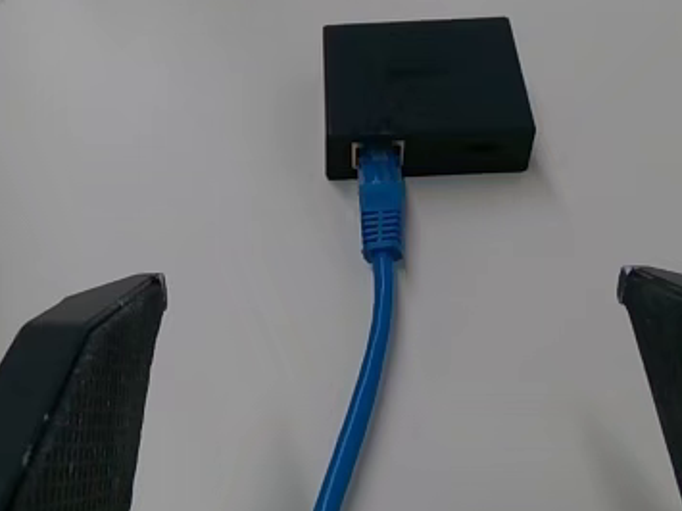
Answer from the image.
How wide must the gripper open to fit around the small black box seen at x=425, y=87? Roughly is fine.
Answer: approximately 5 cm
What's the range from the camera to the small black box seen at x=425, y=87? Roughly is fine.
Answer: approximately 20 cm
